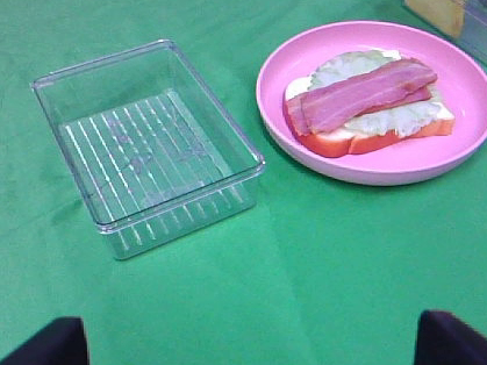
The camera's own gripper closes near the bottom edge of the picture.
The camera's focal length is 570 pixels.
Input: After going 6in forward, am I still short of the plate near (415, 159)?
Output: yes
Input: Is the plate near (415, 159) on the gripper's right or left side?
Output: Right, judging by the image.
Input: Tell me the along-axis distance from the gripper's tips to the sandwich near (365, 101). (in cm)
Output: 39.7cm in the pointing direction.
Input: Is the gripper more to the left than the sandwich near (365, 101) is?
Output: yes
